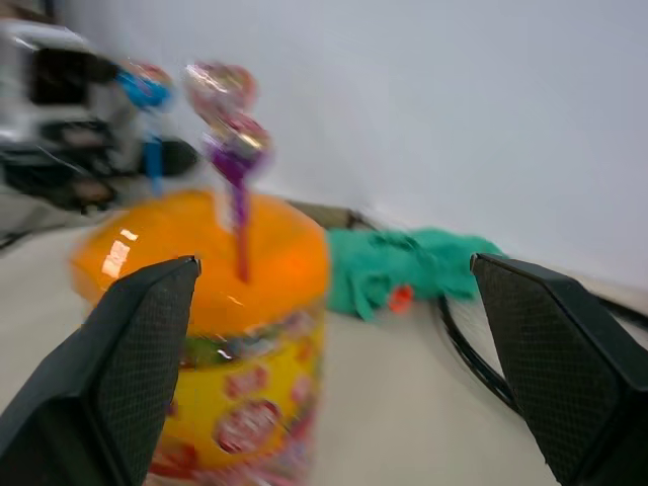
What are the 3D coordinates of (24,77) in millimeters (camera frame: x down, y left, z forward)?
(-98, 175, 233)

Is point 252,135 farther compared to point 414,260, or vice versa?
point 414,260

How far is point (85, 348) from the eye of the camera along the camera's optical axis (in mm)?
60

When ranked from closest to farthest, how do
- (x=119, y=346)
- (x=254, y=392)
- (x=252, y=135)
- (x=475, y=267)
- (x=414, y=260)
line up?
(x=119, y=346) → (x=475, y=267) → (x=252, y=135) → (x=254, y=392) → (x=414, y=260)

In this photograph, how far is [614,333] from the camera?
0.064 m

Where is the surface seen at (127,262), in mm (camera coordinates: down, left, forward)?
(9, 85, 176)

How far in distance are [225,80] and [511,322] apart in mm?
130

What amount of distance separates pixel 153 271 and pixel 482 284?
0.256 ft

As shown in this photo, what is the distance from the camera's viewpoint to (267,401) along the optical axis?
218 mm

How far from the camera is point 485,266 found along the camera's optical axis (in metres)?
0.098

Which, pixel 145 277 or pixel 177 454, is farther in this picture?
pixel 177 454

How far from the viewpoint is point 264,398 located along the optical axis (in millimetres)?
217

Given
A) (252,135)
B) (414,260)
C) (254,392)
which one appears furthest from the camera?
(414,260)

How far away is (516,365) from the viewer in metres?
0.082

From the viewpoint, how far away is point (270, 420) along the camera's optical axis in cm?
22.6

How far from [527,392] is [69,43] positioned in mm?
302

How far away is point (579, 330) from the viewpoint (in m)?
0.064

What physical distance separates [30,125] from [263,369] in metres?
0.204

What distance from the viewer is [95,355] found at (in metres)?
0.059

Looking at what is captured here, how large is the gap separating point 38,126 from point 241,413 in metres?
0.211

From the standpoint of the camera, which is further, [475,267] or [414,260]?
[414,260]

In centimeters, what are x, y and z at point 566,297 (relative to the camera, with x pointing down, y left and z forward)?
(1.0, -4.5, 7.1)

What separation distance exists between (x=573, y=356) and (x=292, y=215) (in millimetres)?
183
